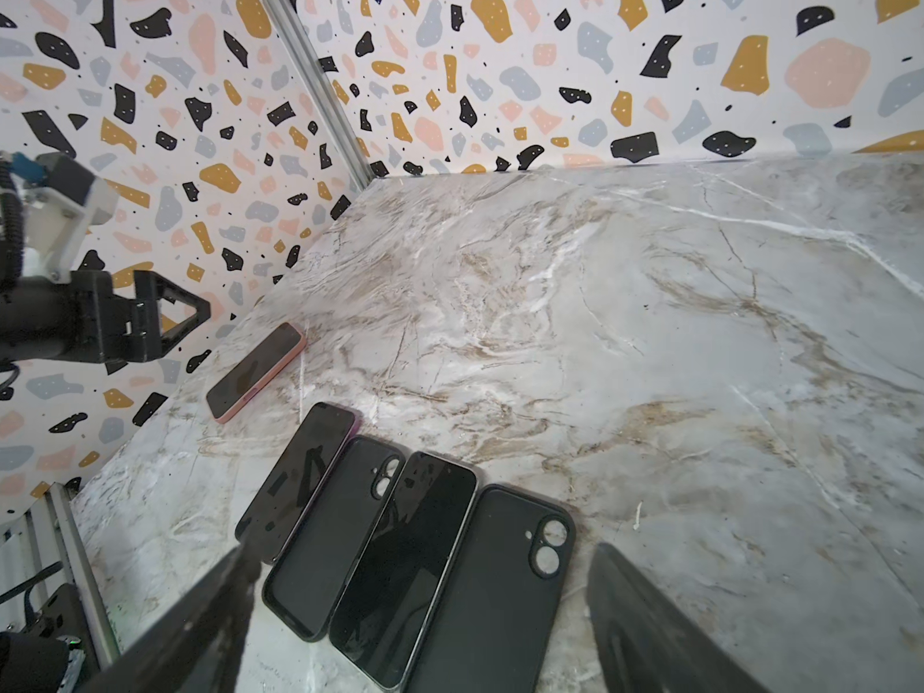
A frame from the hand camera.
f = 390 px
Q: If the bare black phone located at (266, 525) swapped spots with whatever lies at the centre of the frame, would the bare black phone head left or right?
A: right
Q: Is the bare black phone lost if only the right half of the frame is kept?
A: yes
